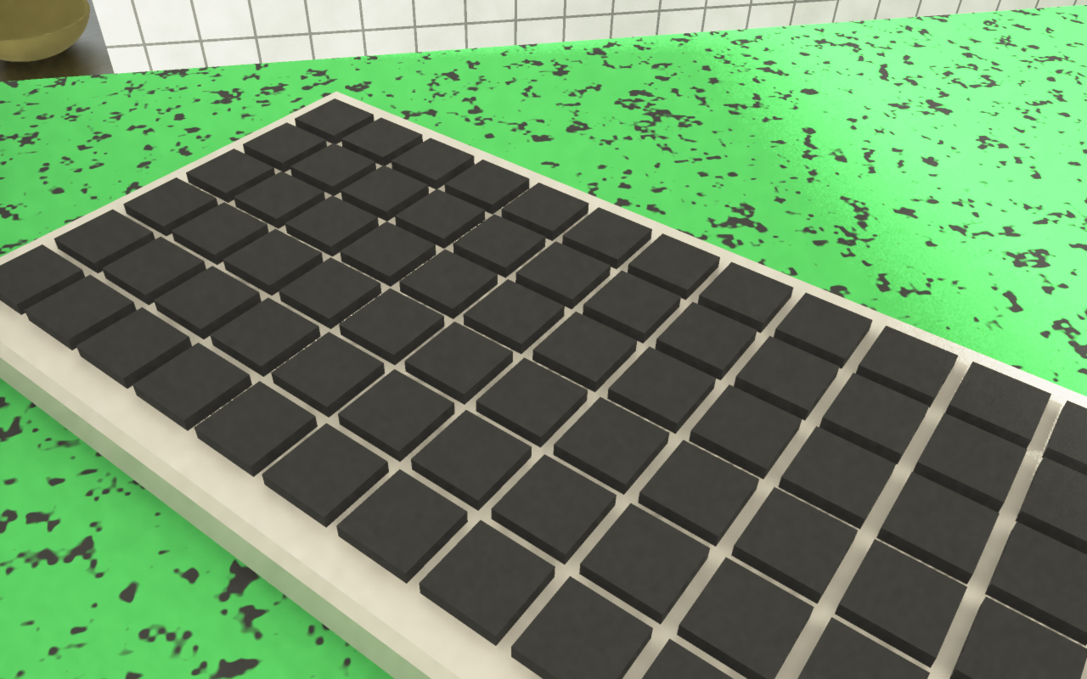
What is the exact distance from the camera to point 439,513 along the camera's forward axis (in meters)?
0.16

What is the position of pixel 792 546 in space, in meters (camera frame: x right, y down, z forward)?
(0.043, 0.036, 0.157)

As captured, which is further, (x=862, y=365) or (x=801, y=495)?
(x=862, y=365)

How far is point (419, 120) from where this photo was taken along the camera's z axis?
0.984ft

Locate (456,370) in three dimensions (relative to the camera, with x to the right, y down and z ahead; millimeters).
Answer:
(-18, 6, 187)

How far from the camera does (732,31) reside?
360 mm

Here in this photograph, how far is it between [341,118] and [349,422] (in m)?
0.12

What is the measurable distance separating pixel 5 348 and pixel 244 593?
79 millimetres

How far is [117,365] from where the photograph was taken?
0.19 m

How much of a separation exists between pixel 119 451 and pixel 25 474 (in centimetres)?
2.5

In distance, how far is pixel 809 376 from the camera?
18.9cm

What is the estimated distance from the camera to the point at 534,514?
160 mm

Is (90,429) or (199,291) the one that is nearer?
(90,429)

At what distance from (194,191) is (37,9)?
97.0 cm

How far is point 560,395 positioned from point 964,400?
0.268 feet

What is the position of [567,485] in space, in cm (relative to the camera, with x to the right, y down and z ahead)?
(0.4, 2.6, 16.5)

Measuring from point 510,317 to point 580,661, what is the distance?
8.2 cm

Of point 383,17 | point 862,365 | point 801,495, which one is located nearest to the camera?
point 801,495

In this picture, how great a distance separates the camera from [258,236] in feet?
0.73

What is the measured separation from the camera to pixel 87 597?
0.17 metres

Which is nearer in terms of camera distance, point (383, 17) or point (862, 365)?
point (862, 365)

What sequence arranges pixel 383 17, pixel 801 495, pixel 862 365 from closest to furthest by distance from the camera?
pixel 801 495 < pixel 862 365 < pixel 383 17

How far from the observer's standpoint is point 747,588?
0.15 m
